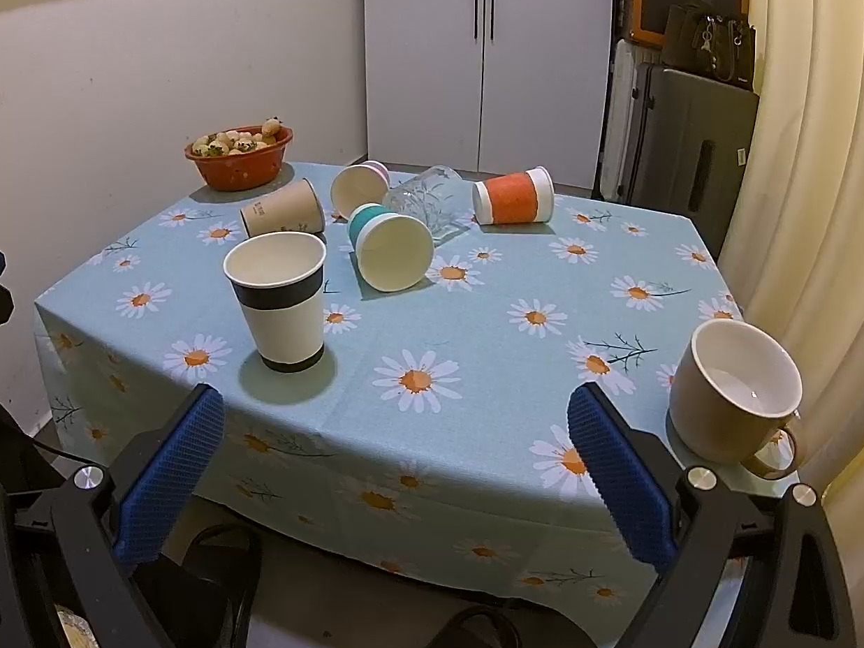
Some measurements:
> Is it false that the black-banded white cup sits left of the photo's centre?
No
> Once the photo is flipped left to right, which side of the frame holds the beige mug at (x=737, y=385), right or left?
Left
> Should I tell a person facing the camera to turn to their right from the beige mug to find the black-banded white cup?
Yes
